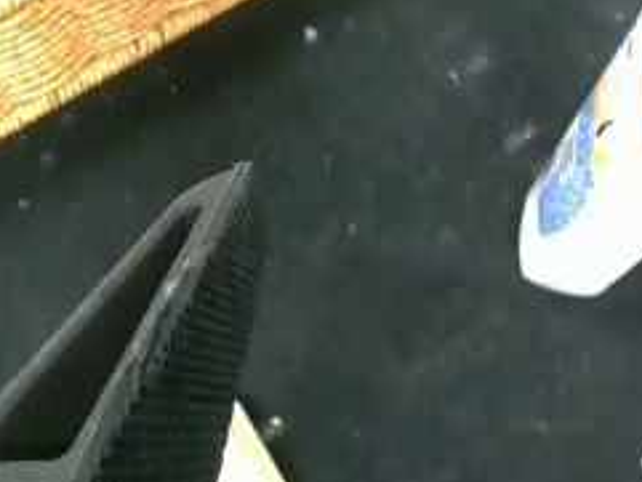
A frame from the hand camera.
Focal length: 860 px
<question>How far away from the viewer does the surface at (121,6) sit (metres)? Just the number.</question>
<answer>0.299</answer>
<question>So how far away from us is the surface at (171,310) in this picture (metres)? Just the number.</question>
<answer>0.096</answer>
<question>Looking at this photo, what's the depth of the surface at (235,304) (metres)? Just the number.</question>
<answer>0.114</answer>
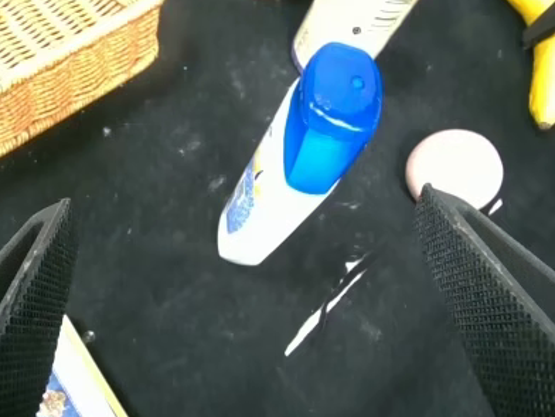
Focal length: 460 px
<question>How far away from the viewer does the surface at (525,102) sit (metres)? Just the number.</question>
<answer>0.470</answer>
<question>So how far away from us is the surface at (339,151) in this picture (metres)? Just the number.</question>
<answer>0.185</answer>
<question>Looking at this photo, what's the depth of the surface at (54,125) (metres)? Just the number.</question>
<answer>0.309</answer>
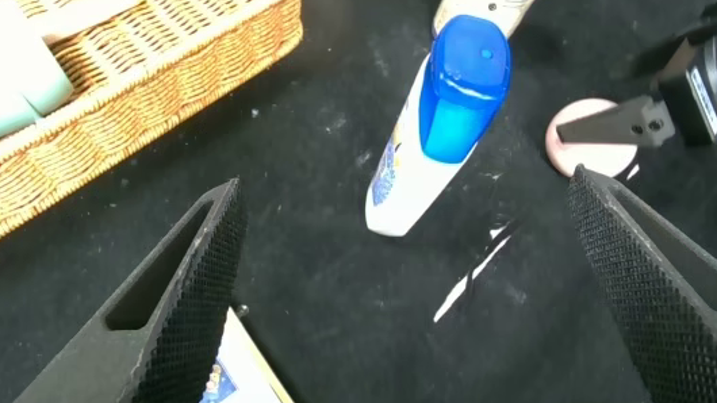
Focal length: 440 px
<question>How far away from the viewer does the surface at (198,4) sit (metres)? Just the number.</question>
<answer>0.352</answer>
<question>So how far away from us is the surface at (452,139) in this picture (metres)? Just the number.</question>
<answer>0.182</answer>
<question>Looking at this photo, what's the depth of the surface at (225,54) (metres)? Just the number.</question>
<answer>0.301</answer>
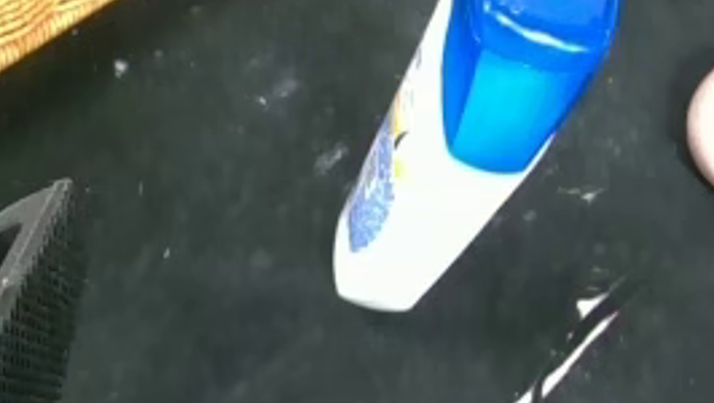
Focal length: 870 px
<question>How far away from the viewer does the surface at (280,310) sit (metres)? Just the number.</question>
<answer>0.310</answer>
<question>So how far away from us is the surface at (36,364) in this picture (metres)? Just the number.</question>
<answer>0.095</answer>
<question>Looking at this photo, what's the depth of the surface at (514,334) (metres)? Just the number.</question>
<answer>0.326</answer>
